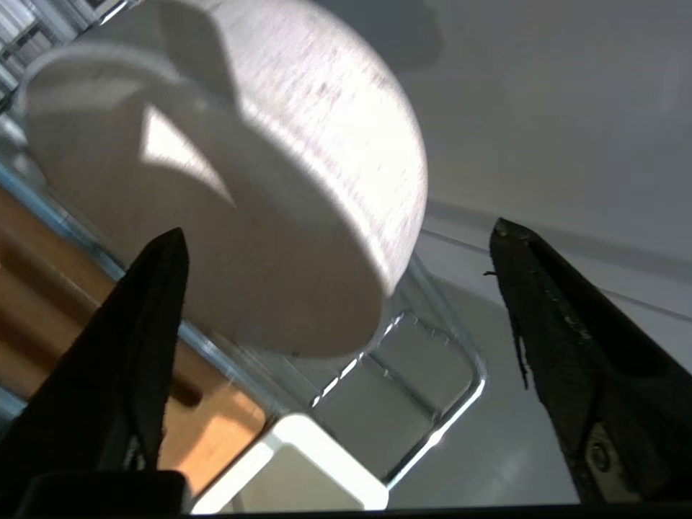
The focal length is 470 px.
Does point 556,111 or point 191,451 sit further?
point 556,111

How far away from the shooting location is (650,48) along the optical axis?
0.186 meters

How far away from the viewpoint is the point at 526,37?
8.64 inches

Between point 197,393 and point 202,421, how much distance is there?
0.034 feet

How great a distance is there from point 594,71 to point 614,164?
0.190ft

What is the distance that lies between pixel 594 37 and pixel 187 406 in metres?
0.212

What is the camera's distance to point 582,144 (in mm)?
252

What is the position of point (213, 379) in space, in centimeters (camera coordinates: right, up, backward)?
(-4.6, -4.1, -15.7)

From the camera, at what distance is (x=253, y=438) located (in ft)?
0.545

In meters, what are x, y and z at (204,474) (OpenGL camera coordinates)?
(-0.051, -0.077, -0.162)

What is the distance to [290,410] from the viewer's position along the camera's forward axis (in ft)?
0.565

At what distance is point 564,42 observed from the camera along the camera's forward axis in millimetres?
209

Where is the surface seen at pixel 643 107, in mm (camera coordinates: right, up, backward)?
(125, 64, -209)

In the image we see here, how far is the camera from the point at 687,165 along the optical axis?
0.716ft

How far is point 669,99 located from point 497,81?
0.082 m

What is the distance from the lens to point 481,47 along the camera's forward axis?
0.244 m

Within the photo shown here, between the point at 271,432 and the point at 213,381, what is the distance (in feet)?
0.095

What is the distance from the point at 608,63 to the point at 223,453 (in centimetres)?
21.7

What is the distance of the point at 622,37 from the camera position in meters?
0.189
